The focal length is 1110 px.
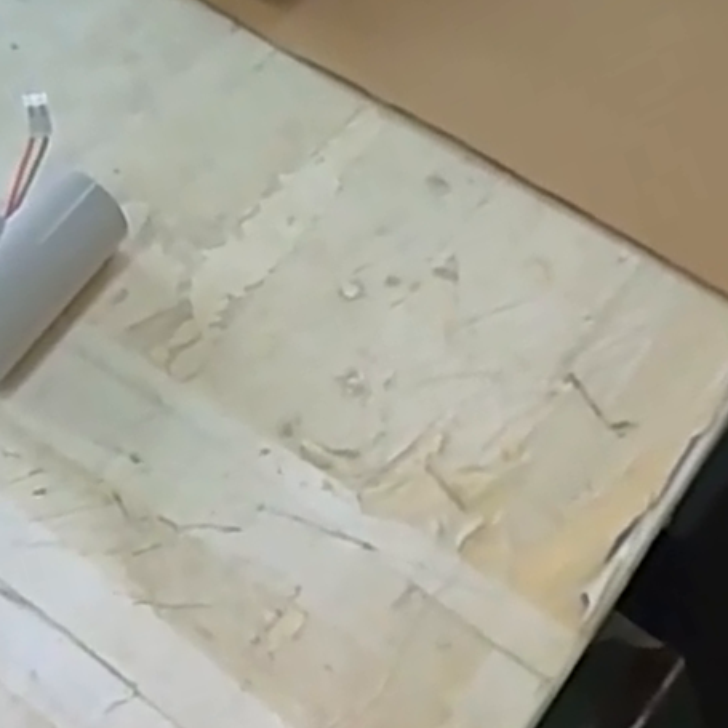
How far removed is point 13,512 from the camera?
341mm

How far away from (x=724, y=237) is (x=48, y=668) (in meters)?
0.292

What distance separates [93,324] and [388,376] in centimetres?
10.4

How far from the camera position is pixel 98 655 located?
1.054 feet

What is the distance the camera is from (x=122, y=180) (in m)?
0.413

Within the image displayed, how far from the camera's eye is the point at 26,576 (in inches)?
13.06

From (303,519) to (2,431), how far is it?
103 millimetres

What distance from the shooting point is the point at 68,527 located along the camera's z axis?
34.2 centimetres

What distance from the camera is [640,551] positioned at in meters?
0.367

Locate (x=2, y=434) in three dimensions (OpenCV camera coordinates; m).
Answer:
(-0.119, 0.023, 0.355)

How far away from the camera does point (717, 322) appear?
41.6 centimetres

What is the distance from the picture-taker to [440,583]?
0.350 meters

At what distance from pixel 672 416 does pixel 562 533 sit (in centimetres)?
6.2

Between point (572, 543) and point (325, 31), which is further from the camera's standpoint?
point (325, 31)

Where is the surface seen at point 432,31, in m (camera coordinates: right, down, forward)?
(0.028, -0.139, 0.472)

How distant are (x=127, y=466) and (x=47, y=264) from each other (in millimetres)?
72

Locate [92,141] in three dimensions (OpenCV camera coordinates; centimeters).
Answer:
(-10.4, -8.5, 41.9)

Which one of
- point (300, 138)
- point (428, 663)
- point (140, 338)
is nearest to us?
point (428, 663)

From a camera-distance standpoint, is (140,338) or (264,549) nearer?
(264,549)

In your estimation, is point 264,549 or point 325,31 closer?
point 264,549

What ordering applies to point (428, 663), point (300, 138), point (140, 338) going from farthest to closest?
1. point (300, 138)
2. point (140, 338)
3. point (428, 663)

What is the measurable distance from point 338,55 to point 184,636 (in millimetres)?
250

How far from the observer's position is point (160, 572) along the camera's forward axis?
337 millimetres
